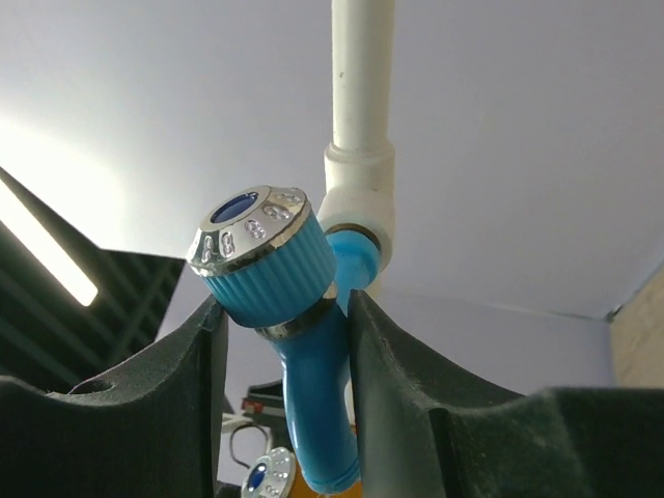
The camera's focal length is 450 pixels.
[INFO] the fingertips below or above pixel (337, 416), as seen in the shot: above
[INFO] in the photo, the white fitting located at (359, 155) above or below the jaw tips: above
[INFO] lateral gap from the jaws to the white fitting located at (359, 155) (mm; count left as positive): -30
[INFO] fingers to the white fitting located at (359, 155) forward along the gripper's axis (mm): 81
